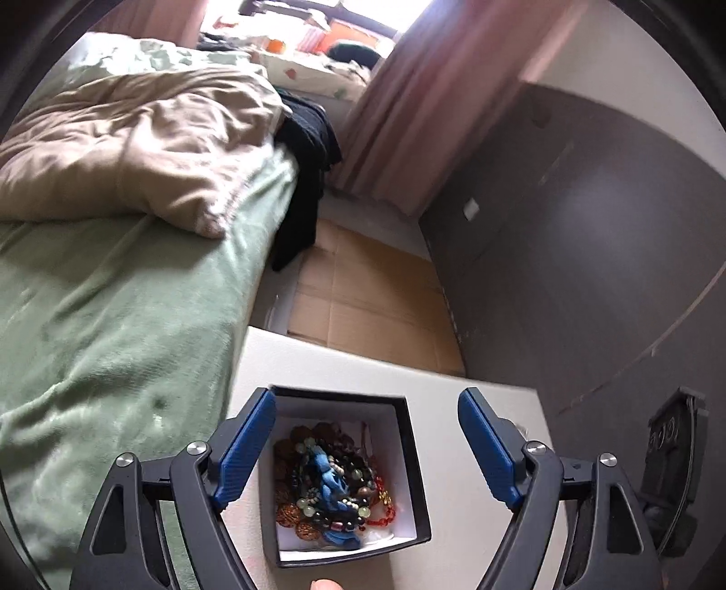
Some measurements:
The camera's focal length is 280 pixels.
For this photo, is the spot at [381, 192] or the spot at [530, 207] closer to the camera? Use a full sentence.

Between the spot at [381, 192] and the spot at [530, 207], the one that comes first in depth is the spot at [530, 207].

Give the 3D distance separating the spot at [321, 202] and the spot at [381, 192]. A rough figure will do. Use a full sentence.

The 3D distance between the spot at [321, 202] and the spot at [381, 192] comes to 0.38 m.

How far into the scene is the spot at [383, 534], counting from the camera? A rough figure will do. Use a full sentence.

The spot at [383, 534] sits 0.17 m from the camera.

